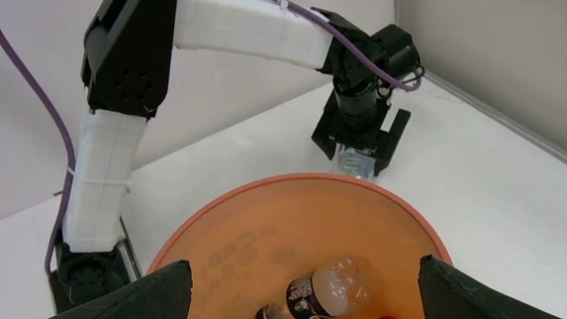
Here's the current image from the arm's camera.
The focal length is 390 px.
The distance from the camera to the bin at (x=247, y=238) is 39.3 centimeters.
Lining my fingers up with the bin at (x=247, y=238) takes a sideways move of 6.5 centimeters left.
